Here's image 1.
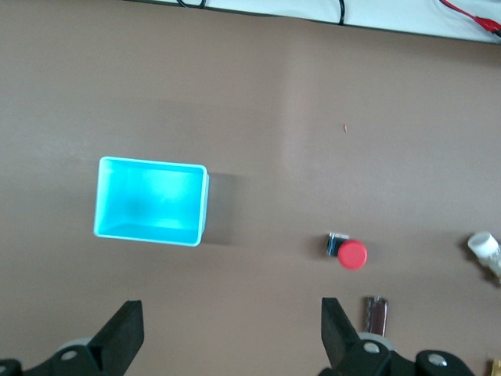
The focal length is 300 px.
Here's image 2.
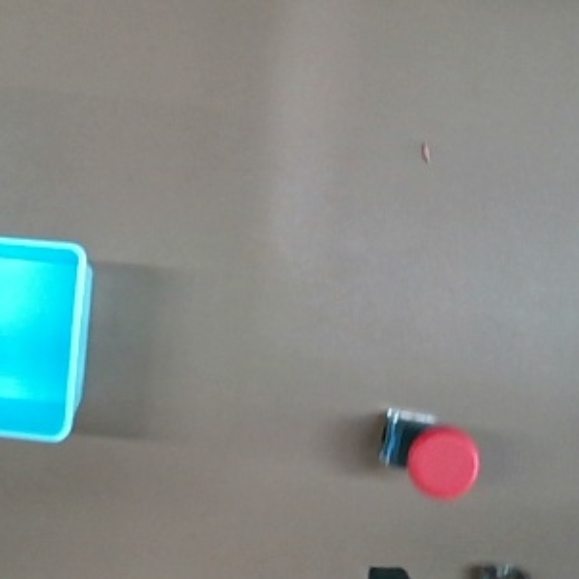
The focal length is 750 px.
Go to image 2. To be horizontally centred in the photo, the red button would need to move left.
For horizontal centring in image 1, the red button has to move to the left.
